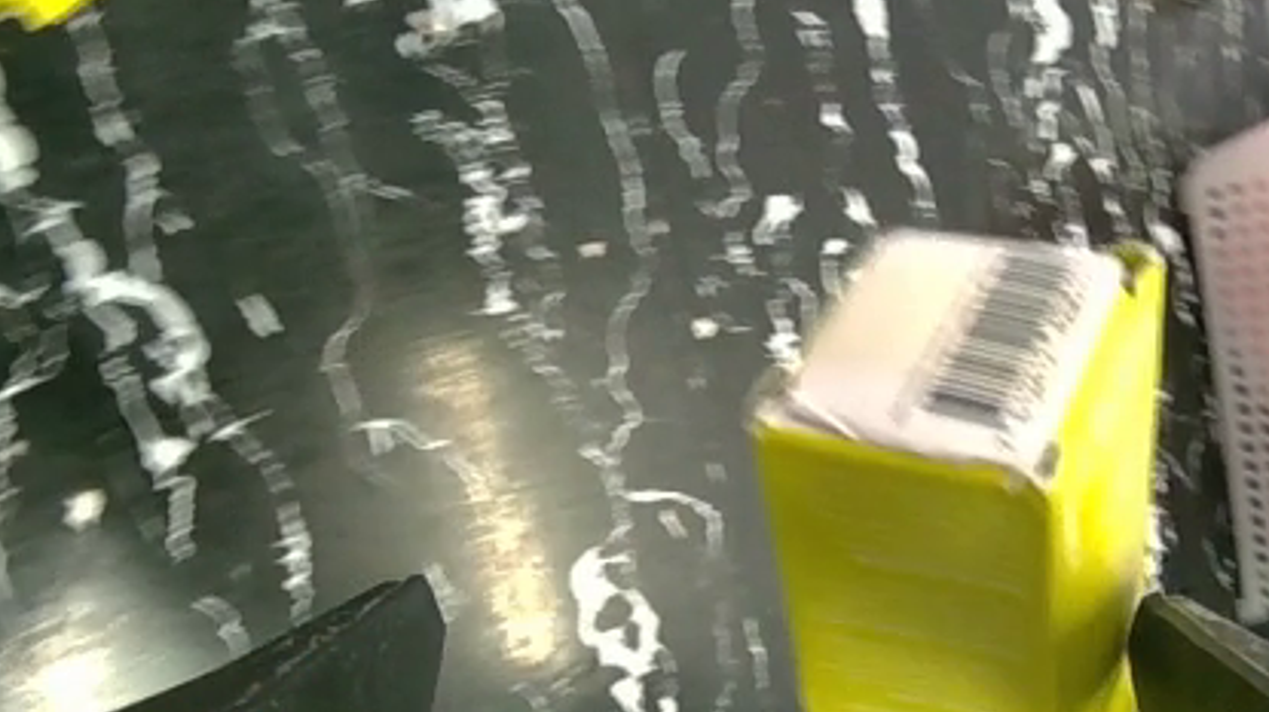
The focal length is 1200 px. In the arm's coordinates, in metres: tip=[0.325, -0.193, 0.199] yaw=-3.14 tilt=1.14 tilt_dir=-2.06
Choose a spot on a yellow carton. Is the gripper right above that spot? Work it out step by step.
Yellow carton: pixel (955, 444)
Where the gripper would land: (790, 618)
Offset right in the picture ≈ -0.015 m (measured in the arm's xy plane; from this camera angle, the point appears right of the landing spot)
Offset up in the picture ≈ 0.019 m
Picture right, in the arm's axes = (cos(yaw), sin(yaw)) = (cos(-3.14), sin(-3.14)) = (-1.000, -0.002)
Picture up, in the arm's axes = (-sin(yaw), cos(yaw)) = (0.002, -1.000)
Move = offset right × picture right + offset up × picture up = -0.015 × (-1.000, -0.002) + 0.019 × (0.002, -1.000) = (0.015, -0.019) m
Target = tip + move = (0.325, -0.193) + (0.015, -0.019) = (0.340, -0.212) m
Length of the move = √(0.015² + (-0.019)²) = 0.024 m
Lined up (within 0.02 m)? 0.024 ≥ 0.02, so no
